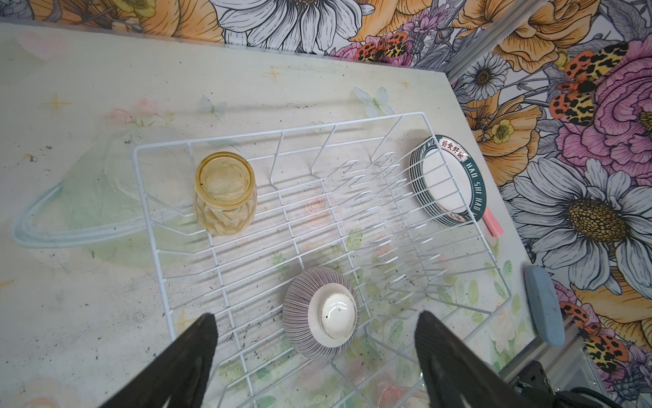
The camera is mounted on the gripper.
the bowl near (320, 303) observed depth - 28 centimetres
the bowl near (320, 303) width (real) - 10 centimetres
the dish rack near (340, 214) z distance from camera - 43 centimetres
